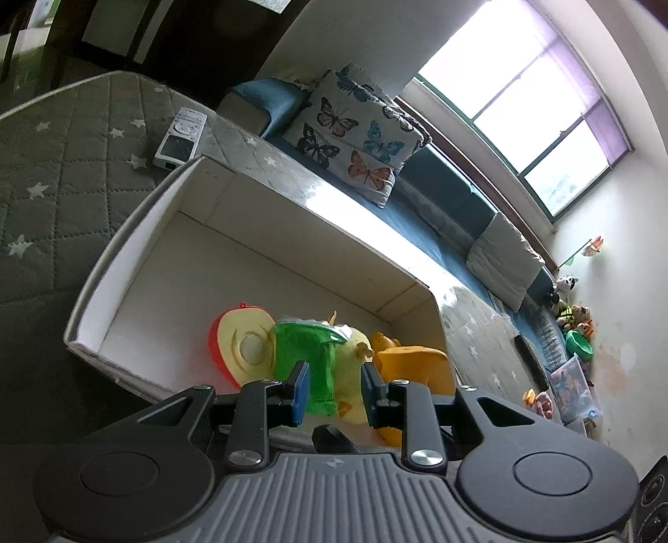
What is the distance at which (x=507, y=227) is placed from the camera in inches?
70.81

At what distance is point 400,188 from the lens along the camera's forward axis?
1.736 metres

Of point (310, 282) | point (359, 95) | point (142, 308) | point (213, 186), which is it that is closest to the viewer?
point (142, 308)

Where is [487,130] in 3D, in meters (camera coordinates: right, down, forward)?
(1.297, -1.404, 2.190)

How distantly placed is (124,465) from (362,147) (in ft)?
5.062

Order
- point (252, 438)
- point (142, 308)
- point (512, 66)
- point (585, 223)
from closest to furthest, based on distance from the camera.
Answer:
point (252, 438), point (142, 308), point (512, 66), point (585, 223)

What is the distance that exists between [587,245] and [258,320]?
2872 millimetres

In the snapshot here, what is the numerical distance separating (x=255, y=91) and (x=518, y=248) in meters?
1.811

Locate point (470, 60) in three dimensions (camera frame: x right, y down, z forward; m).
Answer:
(1.080, -1.889, 1.829)

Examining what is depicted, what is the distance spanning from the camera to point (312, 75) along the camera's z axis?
1.419 meters

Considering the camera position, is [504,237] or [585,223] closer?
[504,237]

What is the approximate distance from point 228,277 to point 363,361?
131 millimetres

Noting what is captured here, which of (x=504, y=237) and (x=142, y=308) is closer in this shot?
(x=142, y=308)

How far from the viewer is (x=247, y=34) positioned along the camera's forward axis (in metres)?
1.426

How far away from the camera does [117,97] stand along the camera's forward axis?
30.1cm

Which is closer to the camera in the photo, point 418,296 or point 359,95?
point 418,296

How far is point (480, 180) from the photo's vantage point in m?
2.047

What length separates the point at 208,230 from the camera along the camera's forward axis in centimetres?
26.5

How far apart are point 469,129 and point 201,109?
2321mm

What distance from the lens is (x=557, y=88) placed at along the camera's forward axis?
176.9 centimetres

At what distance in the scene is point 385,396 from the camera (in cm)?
11.0

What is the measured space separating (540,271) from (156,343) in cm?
250.7

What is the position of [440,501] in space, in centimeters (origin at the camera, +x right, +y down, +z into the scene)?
(1.9, 3.9, 4.6)
